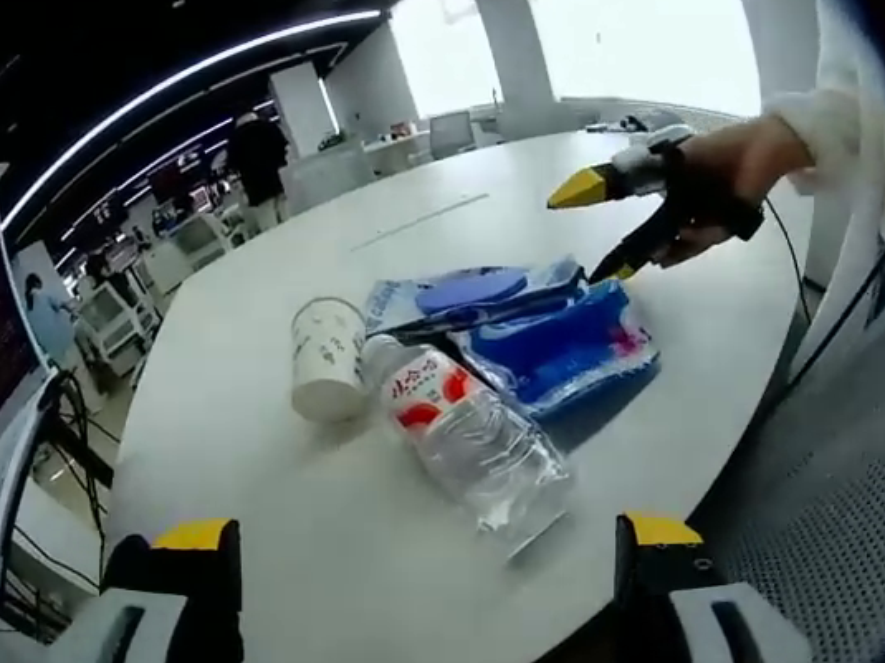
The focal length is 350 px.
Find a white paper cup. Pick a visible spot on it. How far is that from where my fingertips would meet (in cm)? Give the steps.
Where the fingertips would meet: pixel (421, 502), depth ≈ 12.4 cm
White paper cup: pixel (326, 326), depth ≈ 24.9 cm
Ahead = object depth - fingertip depth = 24.9 - 12.4 = 12.5 cm
Right of the fingertips ≈ -7.2 cm
Down from the fingertips ≈ -8.1 cm
Straight-line distance = √(ahead² + right² + down²) = √(12.5² + (-7.2)² + (-8.1)²) = 16.5 cm
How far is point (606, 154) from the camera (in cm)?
78.2
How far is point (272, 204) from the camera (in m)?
2.341
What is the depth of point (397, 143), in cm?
301.1
